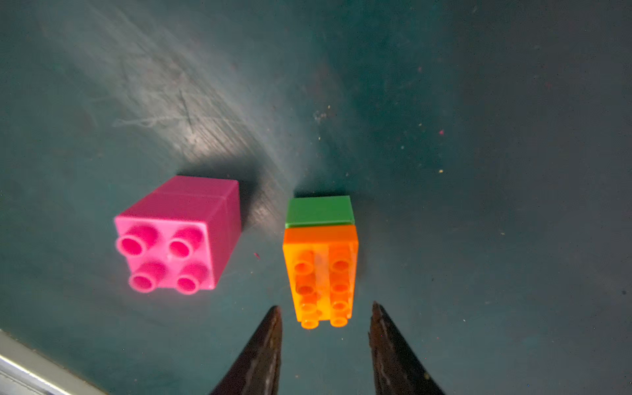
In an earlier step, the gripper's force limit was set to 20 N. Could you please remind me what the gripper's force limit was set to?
The gripper's force limit was set to 20 N.

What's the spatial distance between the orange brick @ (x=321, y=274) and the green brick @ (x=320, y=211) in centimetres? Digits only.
2.8

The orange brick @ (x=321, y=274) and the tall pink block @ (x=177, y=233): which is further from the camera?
orange brick

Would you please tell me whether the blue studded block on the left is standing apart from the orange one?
The studded block on the left does stand apart from the orange one, but it is pink rather than blue.

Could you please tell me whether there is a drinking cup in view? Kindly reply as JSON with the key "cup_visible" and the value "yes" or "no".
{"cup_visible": "no"}

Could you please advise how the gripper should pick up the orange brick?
Grip it gently by its flat sides.

